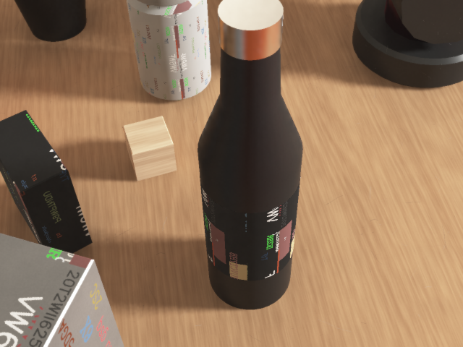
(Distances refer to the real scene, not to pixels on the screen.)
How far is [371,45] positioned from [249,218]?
0.949 ft

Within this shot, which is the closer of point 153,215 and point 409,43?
point 153,215

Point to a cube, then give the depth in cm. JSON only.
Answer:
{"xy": [150, 147], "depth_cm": 50.4}

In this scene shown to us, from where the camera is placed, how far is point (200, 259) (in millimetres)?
476

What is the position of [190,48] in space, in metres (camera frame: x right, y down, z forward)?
(-0.035, -0.106, 0.541)

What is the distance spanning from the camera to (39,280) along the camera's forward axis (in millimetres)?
259

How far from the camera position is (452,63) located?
1.859ft

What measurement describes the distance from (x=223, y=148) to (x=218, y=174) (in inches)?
0.66

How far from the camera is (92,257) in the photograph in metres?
0.479

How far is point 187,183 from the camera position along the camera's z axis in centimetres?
52.4

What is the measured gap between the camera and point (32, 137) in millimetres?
439

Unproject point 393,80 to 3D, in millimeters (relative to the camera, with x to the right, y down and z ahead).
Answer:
(150, -86, 591)

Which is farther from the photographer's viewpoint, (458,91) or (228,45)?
(458,91)

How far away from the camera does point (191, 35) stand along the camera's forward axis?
53.2 centimetres

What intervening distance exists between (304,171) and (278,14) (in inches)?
10.01

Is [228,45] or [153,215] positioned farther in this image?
[153,215]

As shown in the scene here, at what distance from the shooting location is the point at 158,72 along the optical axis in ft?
1.825

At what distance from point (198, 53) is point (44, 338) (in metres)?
0.354
